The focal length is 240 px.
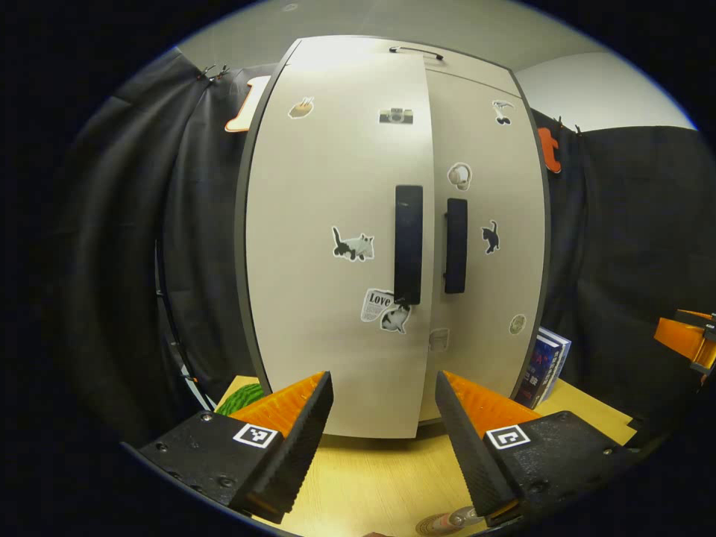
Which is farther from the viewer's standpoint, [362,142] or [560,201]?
[560,201]

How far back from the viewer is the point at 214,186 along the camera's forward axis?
0.59m

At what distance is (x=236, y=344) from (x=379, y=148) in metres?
0.76

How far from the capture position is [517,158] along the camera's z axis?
25.0 cm

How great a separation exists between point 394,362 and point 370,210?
17.8 centimetres

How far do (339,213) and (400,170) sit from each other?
7.4 cm

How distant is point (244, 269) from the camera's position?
10.23 inches

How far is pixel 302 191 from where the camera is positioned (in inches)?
9.02

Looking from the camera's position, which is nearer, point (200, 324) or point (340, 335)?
point (340, 335)

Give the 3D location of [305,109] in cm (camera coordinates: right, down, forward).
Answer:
(-6.9, -21.0, 21.6)

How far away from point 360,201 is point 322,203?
0.04 meters

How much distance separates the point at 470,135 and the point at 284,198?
0.25m

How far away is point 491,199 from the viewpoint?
0.846ft

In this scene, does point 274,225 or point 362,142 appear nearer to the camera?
point 362,142

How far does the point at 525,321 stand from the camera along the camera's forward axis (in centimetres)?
29.5

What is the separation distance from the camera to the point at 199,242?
0.61 meters

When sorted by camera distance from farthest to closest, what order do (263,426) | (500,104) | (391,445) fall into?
(391,445) → (500,104) → (263,426)

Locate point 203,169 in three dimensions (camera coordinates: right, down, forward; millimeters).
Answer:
(-491, -345, 571)

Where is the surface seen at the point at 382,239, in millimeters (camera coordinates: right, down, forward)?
(23, -31, 218)

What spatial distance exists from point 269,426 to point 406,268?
172 mm

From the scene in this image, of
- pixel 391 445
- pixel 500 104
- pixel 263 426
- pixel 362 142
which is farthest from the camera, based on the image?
pixel 391 445

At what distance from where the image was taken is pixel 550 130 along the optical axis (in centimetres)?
48.5

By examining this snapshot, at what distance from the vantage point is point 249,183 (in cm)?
24.5
